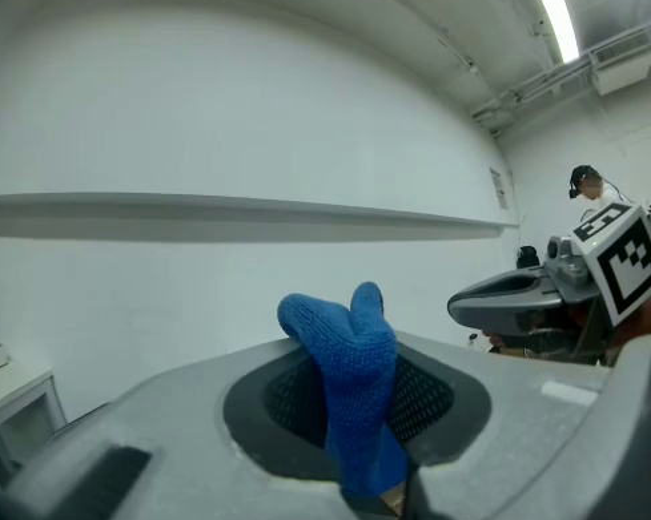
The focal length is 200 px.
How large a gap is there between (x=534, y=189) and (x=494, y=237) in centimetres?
114.5

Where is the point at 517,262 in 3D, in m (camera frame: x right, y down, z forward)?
(2.545, 0.115, 2.007)

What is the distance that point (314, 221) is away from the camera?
999mm

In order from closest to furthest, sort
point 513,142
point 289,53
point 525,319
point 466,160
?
1. point 525,319
2. point 289,53
3. point 466,160
4. point 513,142

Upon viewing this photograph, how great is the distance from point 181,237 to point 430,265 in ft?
4.787

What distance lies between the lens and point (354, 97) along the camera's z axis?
1004 mm

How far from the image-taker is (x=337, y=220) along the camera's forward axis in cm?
105.0

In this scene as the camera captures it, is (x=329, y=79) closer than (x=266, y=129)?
No

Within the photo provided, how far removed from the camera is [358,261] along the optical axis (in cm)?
108.0

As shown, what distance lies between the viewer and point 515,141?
186.9cm

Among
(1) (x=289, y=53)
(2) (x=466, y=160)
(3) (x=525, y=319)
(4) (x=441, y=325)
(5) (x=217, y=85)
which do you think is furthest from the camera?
(2) (x=466, y=160)

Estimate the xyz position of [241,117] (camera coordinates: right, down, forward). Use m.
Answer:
(-0.390, -0.614, 0.738)

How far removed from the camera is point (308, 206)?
0.900 metres

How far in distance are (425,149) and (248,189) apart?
4.142 feet

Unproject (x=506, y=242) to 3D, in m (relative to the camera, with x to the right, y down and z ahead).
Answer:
(2.290, -0.160, 1.960)

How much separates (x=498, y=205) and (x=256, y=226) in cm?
244.1

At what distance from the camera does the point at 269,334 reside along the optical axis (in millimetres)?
873

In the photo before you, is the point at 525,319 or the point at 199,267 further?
the point at 199,267

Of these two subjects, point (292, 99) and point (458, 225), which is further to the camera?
point (458, 225)

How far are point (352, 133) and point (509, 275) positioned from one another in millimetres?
1074

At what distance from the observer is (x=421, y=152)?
1201 mm

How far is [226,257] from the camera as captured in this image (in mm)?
830

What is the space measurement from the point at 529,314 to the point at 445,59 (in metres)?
2.422
